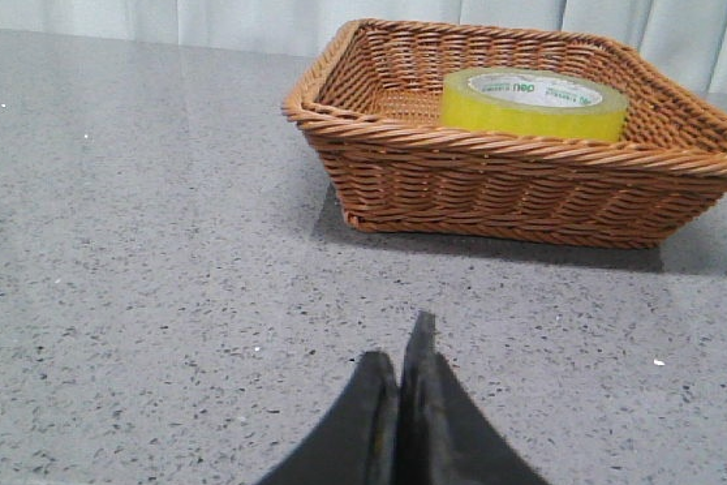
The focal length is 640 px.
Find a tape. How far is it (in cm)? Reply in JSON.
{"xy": [484, 106], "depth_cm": 35.1}
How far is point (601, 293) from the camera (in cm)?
30.4
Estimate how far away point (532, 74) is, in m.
0.427
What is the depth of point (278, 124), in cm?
50.2
